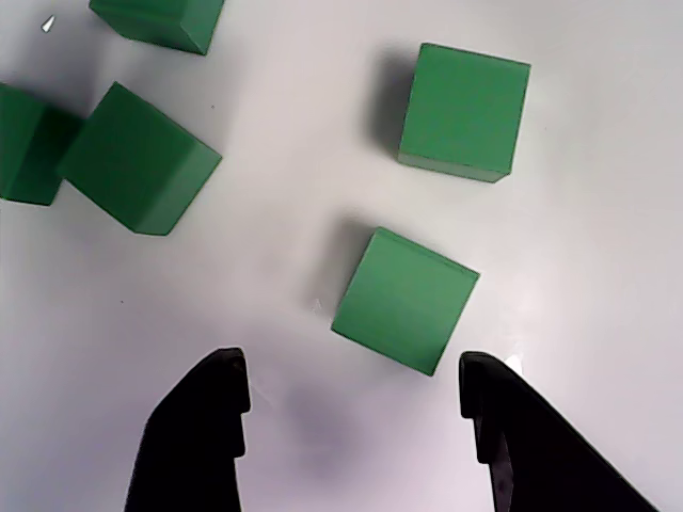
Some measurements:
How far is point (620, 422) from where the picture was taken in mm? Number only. 130
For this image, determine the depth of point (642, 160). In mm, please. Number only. 129
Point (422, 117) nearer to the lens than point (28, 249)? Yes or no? Yes
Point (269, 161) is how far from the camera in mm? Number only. 127
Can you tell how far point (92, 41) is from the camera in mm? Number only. 126
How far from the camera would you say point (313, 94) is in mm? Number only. 128
